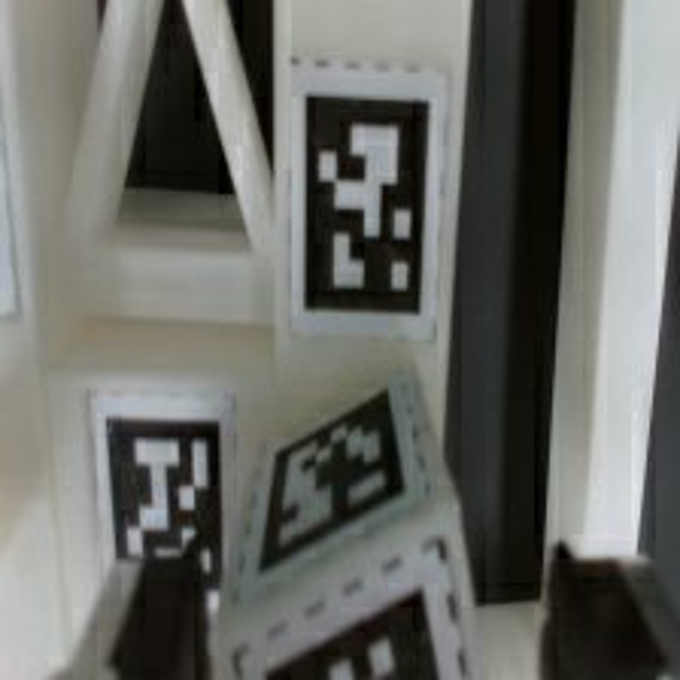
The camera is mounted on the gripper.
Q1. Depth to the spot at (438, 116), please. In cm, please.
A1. About 9.2 centimeters.

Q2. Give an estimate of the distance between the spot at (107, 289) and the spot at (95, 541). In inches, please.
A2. The distance is about 1.2 inches.

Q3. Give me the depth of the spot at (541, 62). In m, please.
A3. The depth is 0.170 meters.

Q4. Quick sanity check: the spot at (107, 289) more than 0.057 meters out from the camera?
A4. Yes.

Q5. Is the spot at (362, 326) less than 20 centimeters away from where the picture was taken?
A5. Yes.

